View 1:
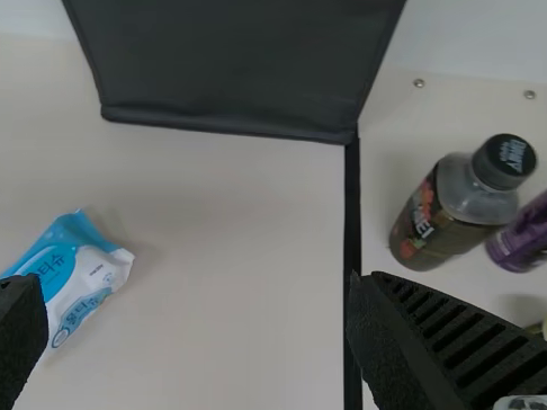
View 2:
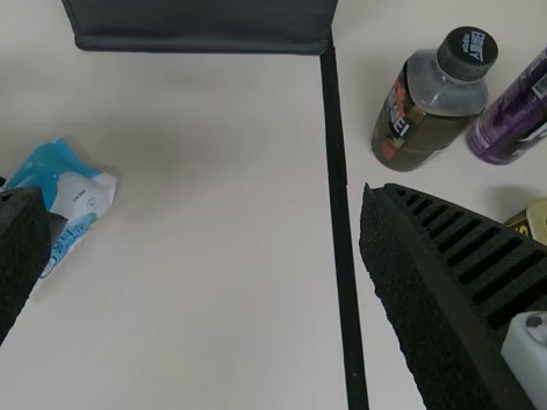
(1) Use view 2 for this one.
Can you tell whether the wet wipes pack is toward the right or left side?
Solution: left
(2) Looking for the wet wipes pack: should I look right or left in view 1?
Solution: left
